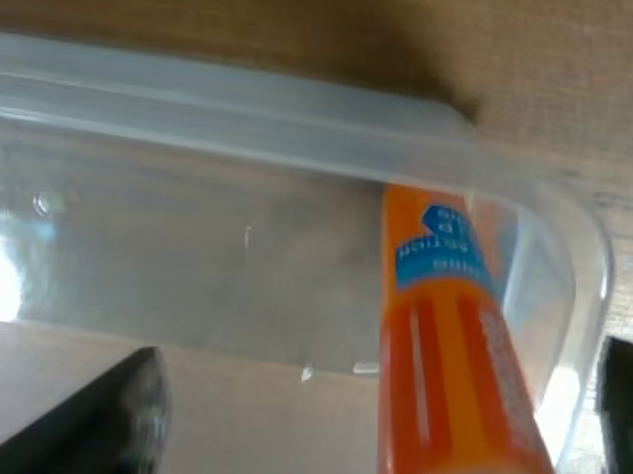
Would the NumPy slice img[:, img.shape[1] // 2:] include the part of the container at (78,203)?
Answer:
no
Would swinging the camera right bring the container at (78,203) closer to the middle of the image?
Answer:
no
